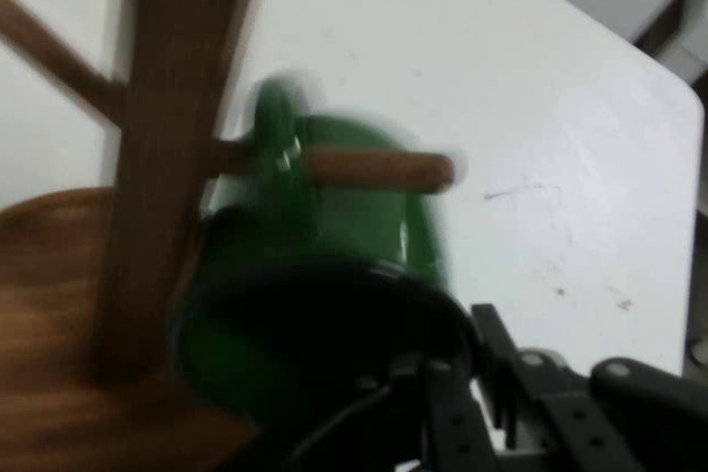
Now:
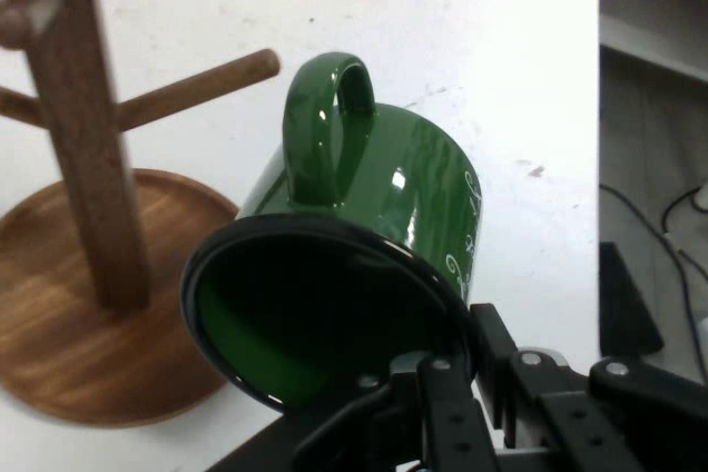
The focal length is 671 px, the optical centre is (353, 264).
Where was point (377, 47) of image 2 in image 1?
[474, 118]
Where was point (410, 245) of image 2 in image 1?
moved
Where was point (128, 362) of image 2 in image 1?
[113, 444]
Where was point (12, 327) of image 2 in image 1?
out of view
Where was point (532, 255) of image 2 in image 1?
hidden
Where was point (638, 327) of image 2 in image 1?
hidden
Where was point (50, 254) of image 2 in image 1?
[49, 272]
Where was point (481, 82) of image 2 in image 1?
[579, 187]
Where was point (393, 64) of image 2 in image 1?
[488, 141]
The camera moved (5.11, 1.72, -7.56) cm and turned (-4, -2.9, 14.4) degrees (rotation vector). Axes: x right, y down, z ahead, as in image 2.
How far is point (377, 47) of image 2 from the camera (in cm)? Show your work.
Match in image 1: (474, 118)
Lens distortion: small
Corrected for the turn = (474, 118) rotated by (4, 2.9, -14.4) degrees = (464, 36)
Disparity in x = 464 − 377 = 87 px
Pixels from centre = 464 − 353 = 111 px
Depth = (focal length × move right − pixels from centre × move ahead) ÷ disparity = (671 × 5.11 − 111 × (-7.56)) ÷ 87 = (3428.81 − (-839.16)) ÷ 87 = 4267.97 ÷ 87 = 49.1 cm
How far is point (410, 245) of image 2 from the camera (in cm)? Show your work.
Match in image 1: it moved, so can't triangulate
Depth ≈ 16.7 cm
